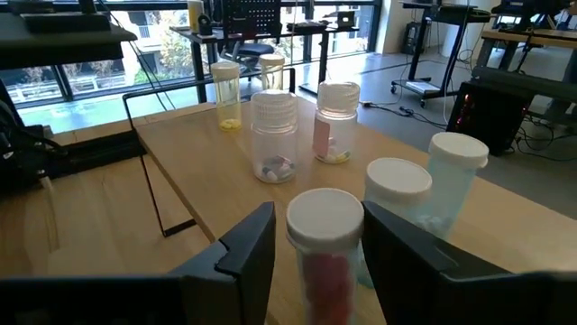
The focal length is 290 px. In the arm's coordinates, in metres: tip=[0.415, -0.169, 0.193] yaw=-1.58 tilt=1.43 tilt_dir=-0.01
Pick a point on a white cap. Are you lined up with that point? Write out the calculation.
White cap: at (325, 212)
Where the gripper would land if lowered vertically: (322, 212)
Error right in the image ≈ 0.000 m
Error up in the image ≈ -0.009 m
Image right, in the arm's axes = (cos(yaw), sin(yaw)) = (cos(-1.58), sin(-1.58)) = (-0.009, -1.000)
Image up, in the arm's axes = (-sin(yaw), cos(yaw)) = (1.000, -0.009)
Move = error right · image right + error up · image up = 0.000 · (-0.009, -1.000) + (-0.009) · (1.000, -0.009) = (-0.009, 0.000) m
Target = tip + move = (0.415, -0.169) + (-0.009, 0.000) = (0.406, -0.169) m
Length of the move = √((-0.009)² + 0.000²) = 0.009 m
Lined up (within 0.02 m)? 0.009 < 0.02, so yes
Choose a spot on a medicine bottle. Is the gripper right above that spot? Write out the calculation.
Medicine bottle: at (337, 102)
Where the gripper would land if lowered vertically: (322, 212)
Error right in the image ≈ 0.022 m
Error up in the image ≈ 0.128 m
Image right, in the arm's axes = (cos(yaw), sin(yaw)) = (cos(-1.58), sin(-1.58)) = (-0.009, -1.000)
Image up, in the arm's axes = (-sin(yaw), cos(yaw)) = (1.000, -0.009)
Move = error right · image right + error up · image up = 0.022 · (-0.009, -1.000) + 0.128 · (1.000, -0.009) = (0.128, -0.023) m
Target = tip + move = (0.415, -0.169) + (0.128, -0.023) = (0.543, -0.192) m
Length of the move = √(0.128² + (-0.023)²) = 0.130 m
Lined up (within 0.02 m)? 0.130 ≥ 0.02, so no
